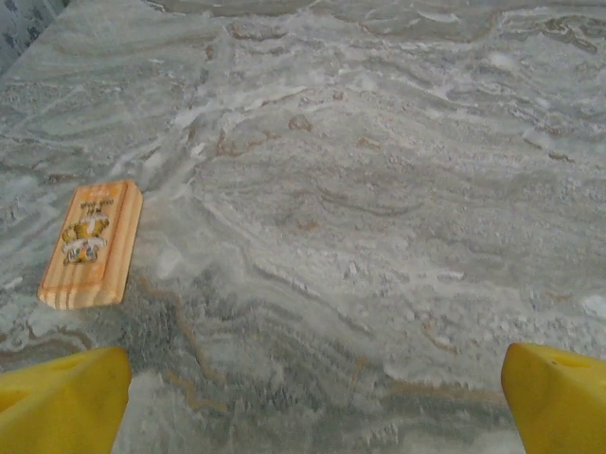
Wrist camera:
Of point 23,308 and point 427,26, the one in front from the camera's view is point 23,308.
In the real scene, point 332,434 and the wooden block at 92,244 are separated by 5.0 inches, point to point.
For point 332,434 versus the wooden block at 92,244, the deeper object is the wooden block at 92,244.
Out of point 361,174 and point 208,362, closest to the camera is point 208,362.
